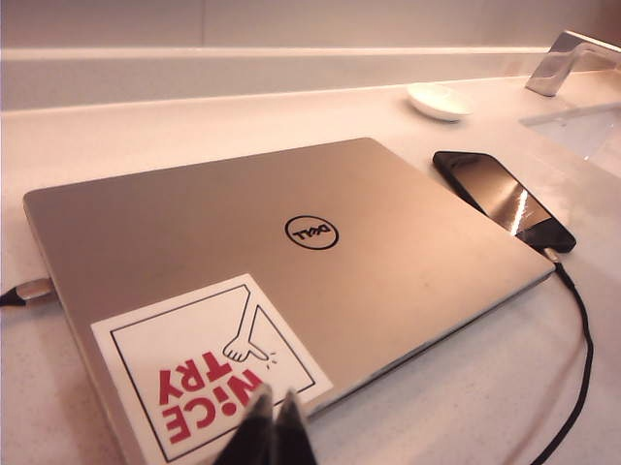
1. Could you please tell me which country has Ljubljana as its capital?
Slovenia
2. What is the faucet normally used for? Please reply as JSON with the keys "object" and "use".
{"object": "faucet", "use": "turning a flow of water on and off, for example for washing hands"}
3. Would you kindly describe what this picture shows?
A closed laptop with a sticker on its lid sits on a pale countertop beside a phone with a cable plugged in, with a small white dish and a faucet behind them.
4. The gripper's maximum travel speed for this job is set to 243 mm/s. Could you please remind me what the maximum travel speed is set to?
243 mm/s
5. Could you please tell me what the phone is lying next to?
The phone is lying on the counter next to the laptop.
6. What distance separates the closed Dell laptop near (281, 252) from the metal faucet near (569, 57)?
29.4 inches
